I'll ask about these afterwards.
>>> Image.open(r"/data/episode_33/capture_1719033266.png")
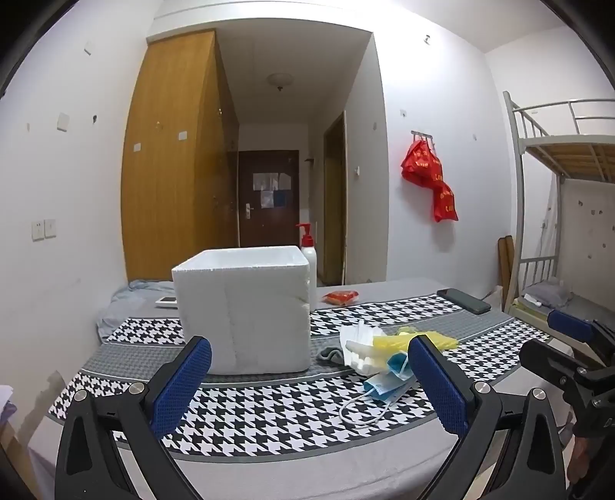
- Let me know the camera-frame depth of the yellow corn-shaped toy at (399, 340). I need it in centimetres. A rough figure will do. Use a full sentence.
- The yellow corn-shaped toy at (399, 340) lies at roughly 28cm from the camera.
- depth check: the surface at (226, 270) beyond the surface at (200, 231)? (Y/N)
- N
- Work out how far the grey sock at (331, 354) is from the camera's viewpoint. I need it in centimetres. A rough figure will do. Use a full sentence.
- The z-distance from the camera to the grey sock at (331, 354) is 33cm.
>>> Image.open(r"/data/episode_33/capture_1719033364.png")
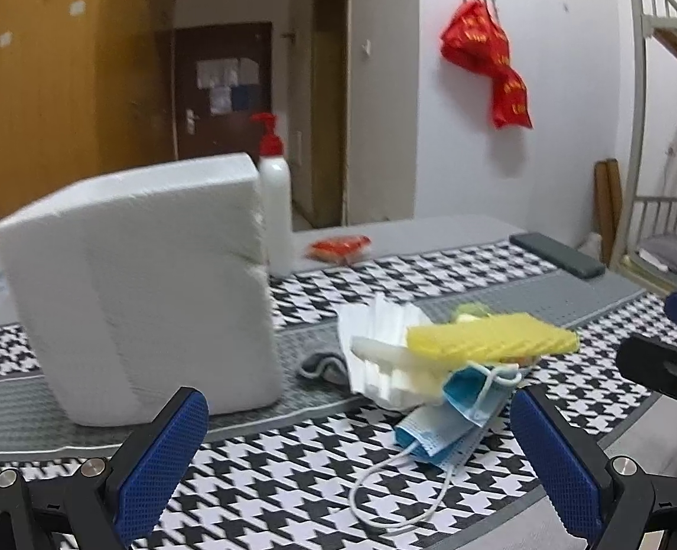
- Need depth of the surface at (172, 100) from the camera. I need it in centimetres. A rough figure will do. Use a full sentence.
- Measured from the camera, the surface at (172, 100) is 313cm away.
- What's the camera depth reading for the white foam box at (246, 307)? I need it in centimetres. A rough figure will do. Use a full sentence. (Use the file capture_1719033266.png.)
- From the lens, the white foam box at (246, 307) is about 28cm away.
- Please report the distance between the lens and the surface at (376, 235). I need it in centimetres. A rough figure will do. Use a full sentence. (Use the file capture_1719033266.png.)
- The range from the camera to the surface at (376, 235) is 168cm.
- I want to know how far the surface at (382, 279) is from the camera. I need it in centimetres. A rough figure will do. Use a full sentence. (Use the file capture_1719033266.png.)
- The surface at (382, 279) appears at a camera distance of 163cm.
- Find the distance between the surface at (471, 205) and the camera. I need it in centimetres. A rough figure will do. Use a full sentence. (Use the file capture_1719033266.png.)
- The surface at (471, 205) sits 160cm from the camera.
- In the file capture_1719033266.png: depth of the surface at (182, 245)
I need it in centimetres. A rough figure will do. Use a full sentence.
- The distance between the lens and the surface at (182, 245) is 137cm.
